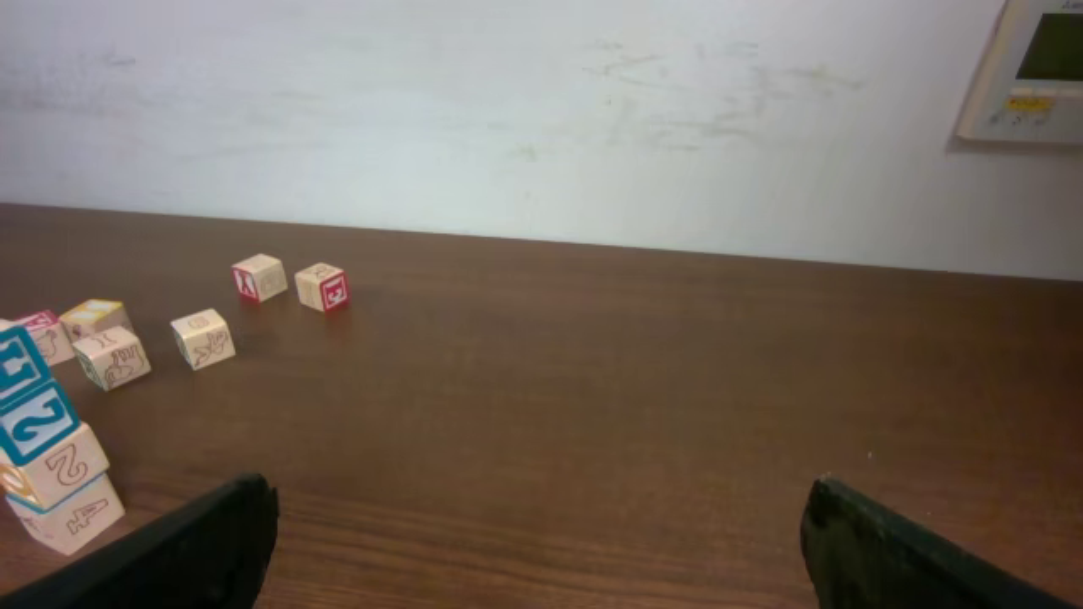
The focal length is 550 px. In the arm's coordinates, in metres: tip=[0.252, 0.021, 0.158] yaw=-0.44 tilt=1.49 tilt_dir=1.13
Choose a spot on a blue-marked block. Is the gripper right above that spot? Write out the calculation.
Blue-marked block: at (39, 420)
Where the gripper would land: below the image
Offset right in the image ≈ -0.221 m
Offset up in the image ≈ 0.118 m
Image right, in the arm's axes = (cos(yaw), sin(yaw)) = (cos(-0.44), sin(-0.44)) = (0.905, -0.426)
Image up, in the arm's axes = (-sin(yaw), cos(yaw)) = (0.426, 0.905)
Move = offset right × image right + offset up × image up = -0.221 × (0.905, -0.426) + 0.118 × (0.426, 0.905) = (-0.150, 0.201) m
New position = tip + move = (0.252, 0.021) + (-0.150, 0.201) = (0.102, 0.222) m
Length of the move = √((-0.150)² + 0.201²) = 0.251 m
Lined up (within 0.02 m)? 0.251 ≥ 0.02, so no
